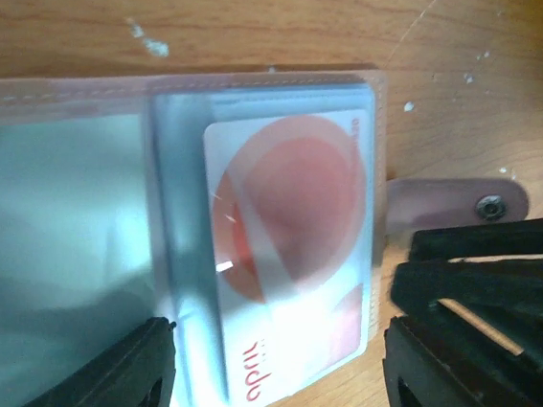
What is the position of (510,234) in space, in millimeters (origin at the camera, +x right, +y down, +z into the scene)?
(82, 11, 127)

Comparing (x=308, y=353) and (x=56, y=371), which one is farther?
(x=308, y=353)

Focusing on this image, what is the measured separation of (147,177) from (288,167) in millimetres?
36

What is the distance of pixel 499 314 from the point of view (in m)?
0.131

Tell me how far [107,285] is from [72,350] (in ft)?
0.058

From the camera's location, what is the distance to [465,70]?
155mm

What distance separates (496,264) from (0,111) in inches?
5.02

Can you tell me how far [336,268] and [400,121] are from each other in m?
0.062

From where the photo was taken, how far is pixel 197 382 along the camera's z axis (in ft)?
0.342

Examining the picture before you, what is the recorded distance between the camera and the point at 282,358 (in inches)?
4.51

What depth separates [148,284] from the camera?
0.095 meters

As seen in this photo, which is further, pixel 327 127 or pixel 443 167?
pixel 443 167

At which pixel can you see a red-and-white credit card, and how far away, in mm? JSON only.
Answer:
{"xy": [290, 240], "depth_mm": 105}

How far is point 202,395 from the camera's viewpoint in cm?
10.6

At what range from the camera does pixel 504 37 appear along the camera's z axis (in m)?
0.166

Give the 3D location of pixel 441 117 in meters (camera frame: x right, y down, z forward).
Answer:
(0.070, -0.036, 0.153)

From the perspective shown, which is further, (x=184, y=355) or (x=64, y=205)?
(x=184, y=355)

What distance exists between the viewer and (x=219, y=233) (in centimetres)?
9.2
